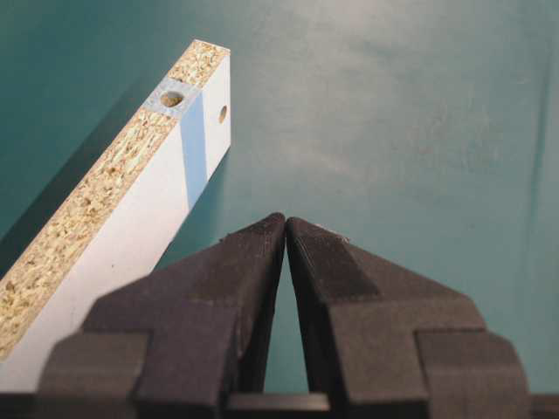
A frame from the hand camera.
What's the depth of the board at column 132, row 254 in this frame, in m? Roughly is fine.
0.18 m
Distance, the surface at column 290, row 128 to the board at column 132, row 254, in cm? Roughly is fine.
11 cm
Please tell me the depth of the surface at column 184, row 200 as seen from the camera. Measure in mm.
211 mm
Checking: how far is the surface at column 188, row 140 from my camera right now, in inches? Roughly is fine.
8 in
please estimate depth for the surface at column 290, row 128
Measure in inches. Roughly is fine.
10 in
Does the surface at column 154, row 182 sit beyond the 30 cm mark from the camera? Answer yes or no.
no
